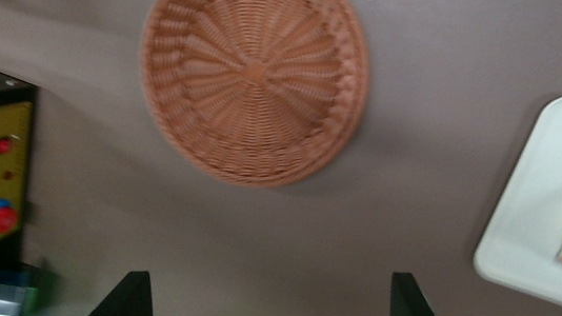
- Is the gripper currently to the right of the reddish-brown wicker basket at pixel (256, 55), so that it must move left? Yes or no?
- yes
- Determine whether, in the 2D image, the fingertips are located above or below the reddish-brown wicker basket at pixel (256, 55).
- below
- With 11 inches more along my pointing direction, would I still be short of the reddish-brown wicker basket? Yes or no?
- yes
